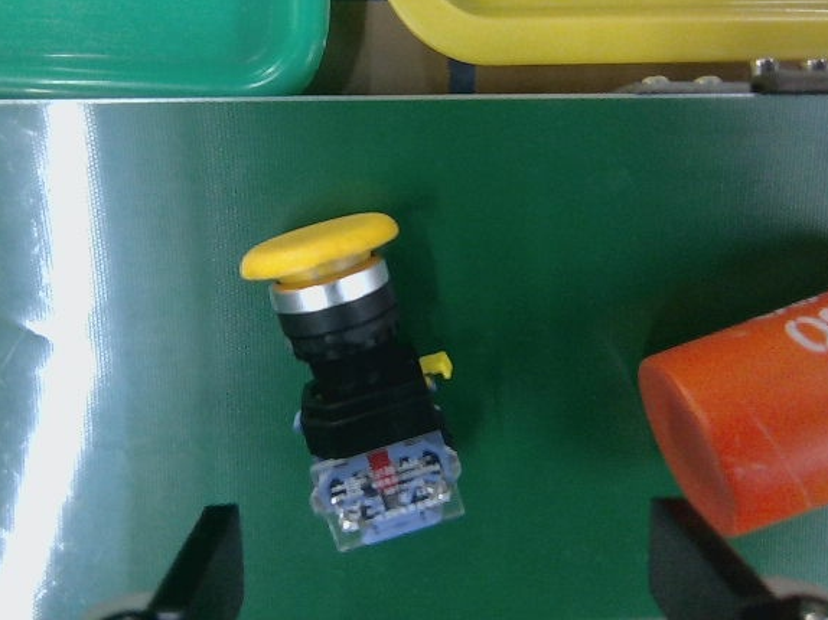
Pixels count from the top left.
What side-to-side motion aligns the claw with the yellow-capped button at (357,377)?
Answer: 20 mm to the left or so.
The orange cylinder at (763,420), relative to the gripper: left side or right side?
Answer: Pretty sure it's right.
